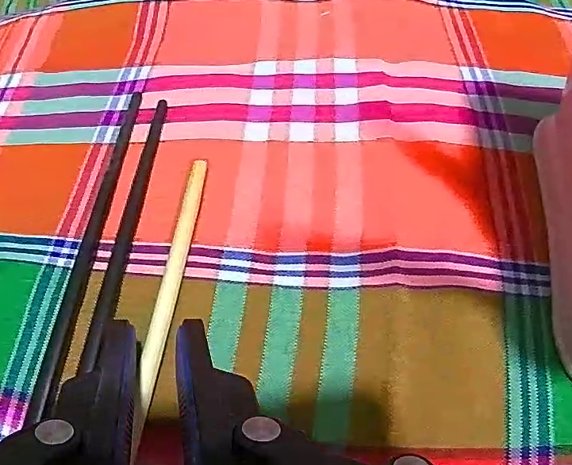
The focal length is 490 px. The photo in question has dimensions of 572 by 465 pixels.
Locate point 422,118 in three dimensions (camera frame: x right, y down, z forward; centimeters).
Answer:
(4.8, -3.8, 16.1)

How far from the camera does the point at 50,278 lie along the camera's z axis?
0.138m

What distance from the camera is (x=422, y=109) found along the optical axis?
0.535ft

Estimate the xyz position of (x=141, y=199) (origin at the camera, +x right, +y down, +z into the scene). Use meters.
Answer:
(-0.046, -0.010, 0.151)

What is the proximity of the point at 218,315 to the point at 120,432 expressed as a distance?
5.4cm

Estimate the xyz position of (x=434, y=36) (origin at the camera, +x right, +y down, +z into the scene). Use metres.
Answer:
(0.065, -0.077, 0.184)

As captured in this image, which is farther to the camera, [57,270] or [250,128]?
[250,128]

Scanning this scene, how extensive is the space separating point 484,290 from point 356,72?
91 millimetres

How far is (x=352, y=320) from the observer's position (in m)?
0.126

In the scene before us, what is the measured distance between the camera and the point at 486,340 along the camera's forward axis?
120mm

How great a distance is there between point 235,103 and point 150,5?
8.2 centimetres

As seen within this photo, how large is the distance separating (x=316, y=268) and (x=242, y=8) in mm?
128

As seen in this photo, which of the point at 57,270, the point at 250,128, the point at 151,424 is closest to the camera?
the point at 151,424

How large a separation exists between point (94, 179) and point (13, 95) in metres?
0.073

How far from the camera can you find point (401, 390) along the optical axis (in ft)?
0.378

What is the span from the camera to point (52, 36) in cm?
20.3

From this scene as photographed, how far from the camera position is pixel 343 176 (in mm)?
150

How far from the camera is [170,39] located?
0.633 ft

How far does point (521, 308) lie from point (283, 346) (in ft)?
0.221

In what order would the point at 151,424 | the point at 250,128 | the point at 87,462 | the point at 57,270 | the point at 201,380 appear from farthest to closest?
1. the point at 250,128
2. the point at 57,270
3. the point at 151,424
4. the point at 201,380
5. the point at 87,462

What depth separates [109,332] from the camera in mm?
105

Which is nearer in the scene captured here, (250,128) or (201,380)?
(201,380)

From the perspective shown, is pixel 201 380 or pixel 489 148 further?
pixel 489 148
